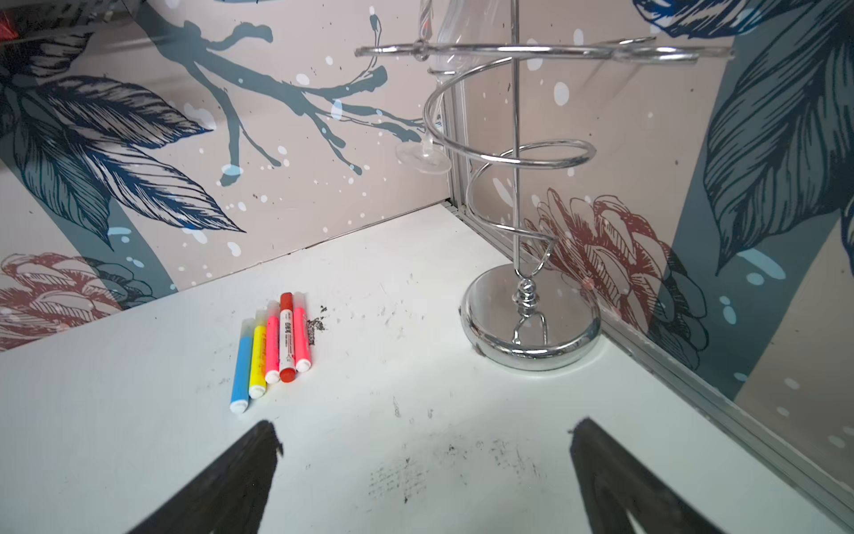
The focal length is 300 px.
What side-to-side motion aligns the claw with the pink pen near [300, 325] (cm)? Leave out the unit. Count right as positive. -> -15.2
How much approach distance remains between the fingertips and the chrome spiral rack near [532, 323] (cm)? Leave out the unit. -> 18.6
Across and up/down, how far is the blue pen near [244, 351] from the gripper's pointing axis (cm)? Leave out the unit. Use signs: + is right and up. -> (-20.9, -15.8)
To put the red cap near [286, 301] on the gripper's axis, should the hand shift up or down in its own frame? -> down
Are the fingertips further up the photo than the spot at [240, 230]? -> no
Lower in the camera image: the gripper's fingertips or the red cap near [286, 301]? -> the gripper's fingertips
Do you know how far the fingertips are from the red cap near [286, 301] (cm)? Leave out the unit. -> 37.3
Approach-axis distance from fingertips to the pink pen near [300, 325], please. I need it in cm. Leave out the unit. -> 24.0
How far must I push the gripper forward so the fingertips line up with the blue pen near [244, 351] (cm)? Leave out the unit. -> 21.0
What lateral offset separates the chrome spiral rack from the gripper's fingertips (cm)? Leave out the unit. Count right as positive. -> 11.2
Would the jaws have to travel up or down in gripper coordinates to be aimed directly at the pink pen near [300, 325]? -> down
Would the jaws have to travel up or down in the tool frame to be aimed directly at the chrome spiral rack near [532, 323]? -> down
